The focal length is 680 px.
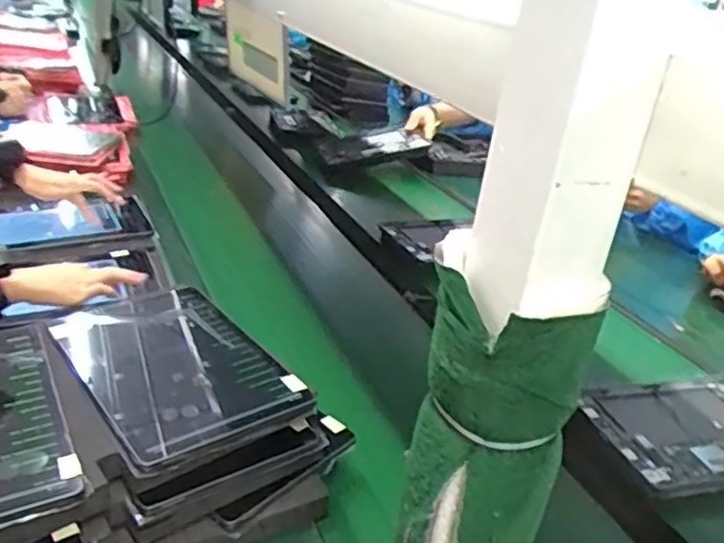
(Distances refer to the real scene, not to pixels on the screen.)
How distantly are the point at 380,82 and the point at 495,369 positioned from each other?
6.322 ft

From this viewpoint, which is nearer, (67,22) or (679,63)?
(679,63)

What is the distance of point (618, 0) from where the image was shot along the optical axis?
230 mm

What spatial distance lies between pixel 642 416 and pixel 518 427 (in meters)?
0.620

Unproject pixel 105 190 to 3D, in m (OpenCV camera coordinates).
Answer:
(-0.413, -0.130, 1.086)

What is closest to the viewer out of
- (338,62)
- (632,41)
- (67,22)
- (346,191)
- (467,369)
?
(632,41)

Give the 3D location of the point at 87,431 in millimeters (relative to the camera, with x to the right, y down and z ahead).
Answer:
(-222, 129, 546)

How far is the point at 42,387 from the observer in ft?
1.934

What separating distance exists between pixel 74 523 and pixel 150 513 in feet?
0.187

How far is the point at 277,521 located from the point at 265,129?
146.0cm

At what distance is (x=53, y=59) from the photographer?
1.764 m

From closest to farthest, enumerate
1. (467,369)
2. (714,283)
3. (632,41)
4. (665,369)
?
(632,41) → (467,369) → (665,369) → (714,283)

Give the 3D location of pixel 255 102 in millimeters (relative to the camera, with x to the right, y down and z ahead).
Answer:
(-325, -516, 2069)

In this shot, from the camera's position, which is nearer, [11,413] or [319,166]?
[11,413]

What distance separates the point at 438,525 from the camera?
31.6 cm

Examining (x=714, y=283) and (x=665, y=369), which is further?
(x=714, y=283)

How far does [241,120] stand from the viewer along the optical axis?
180.2 centimetres

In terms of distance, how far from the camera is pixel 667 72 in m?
0.249

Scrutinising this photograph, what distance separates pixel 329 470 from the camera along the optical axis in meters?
0.649

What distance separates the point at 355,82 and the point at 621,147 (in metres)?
1.913

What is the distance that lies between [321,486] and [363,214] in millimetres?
969

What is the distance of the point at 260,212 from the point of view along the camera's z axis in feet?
5.079

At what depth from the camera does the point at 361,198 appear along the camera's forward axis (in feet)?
5.069
